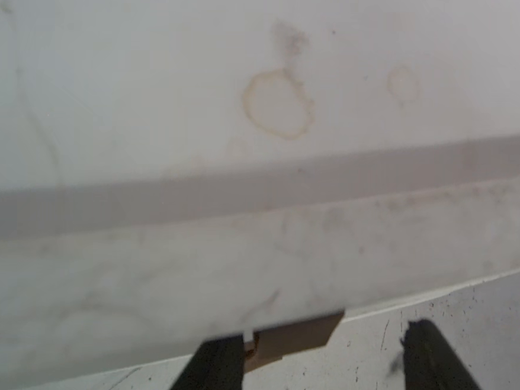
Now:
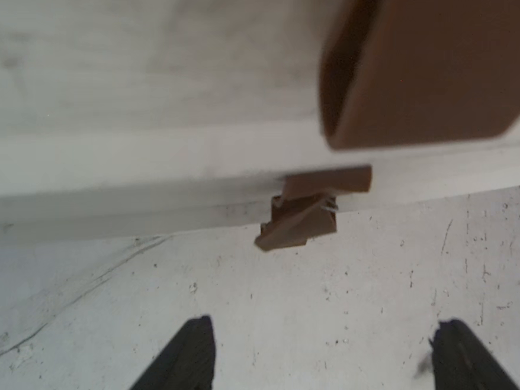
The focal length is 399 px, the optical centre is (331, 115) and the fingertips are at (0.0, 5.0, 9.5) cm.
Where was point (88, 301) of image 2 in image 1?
out of view
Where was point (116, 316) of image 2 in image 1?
out of view
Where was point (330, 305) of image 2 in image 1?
out of view
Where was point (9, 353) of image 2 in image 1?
out of view
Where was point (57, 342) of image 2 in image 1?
out of view
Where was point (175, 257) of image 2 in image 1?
[166, 370]
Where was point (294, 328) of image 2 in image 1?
out of view
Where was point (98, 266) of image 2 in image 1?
[103, 383]
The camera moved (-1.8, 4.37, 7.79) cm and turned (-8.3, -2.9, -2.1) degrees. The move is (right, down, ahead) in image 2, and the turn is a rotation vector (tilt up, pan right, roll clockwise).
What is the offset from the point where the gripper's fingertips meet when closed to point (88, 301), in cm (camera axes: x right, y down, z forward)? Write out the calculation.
In image 1: out of view, so can't triangulate
Estimated depth ≈ 19.2 cm
Right of the camera ≈ -11.7 cm
Down from the camera ≈ 8.4 cm
From the fingertips = (right, down, depth) - fingertips = (-11.7, 8.4, 19.2) - (0.0, 5.0, 9.5) = (-11.7, 3.4, 9.7) cm
Between the fingers? no
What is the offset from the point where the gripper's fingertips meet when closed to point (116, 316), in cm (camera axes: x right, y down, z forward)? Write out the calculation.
In image 1: out of view, so can't triangulate
Estimated depth ≈ 19.3 cm
Right of the camera ≈ -10.4 cm
Down from the camera ≈ 9.1 cm
From the fingertips = (right, down, depth) - fingertips = (-10.4, 9.1, 19.3) - (0.0, 5.0, 9.5) = (-10.4, 4.1, 9.8) cm
Between the fingers? no
